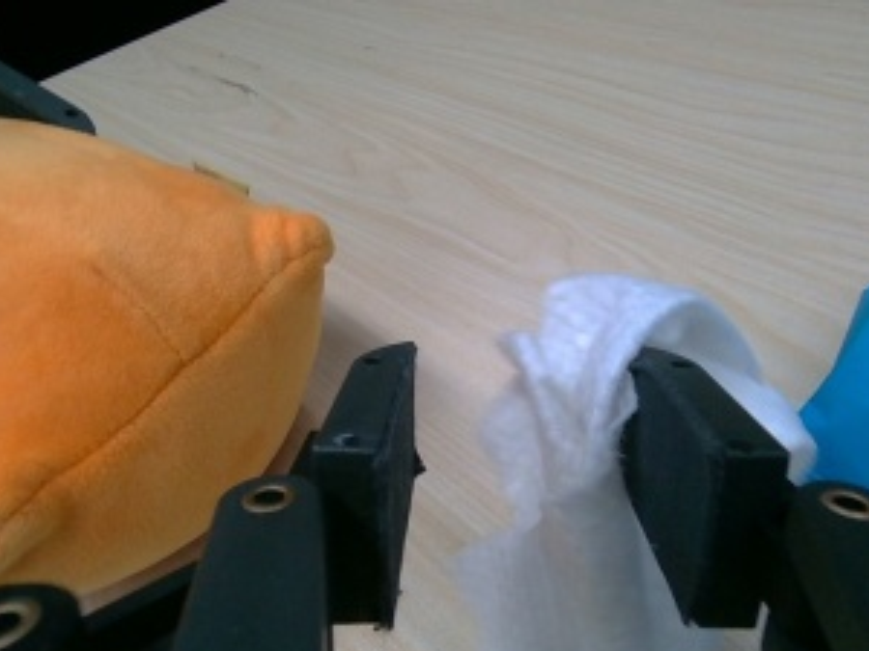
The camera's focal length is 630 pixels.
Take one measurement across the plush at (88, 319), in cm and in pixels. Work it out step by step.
Physical size: about 10.5 cm
Endpoints: (88, 137), (88, 588)
Apparent size = 588 - 137 = 451 px
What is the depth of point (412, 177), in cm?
29.6
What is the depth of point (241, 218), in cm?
14.9
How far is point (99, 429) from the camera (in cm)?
12.3
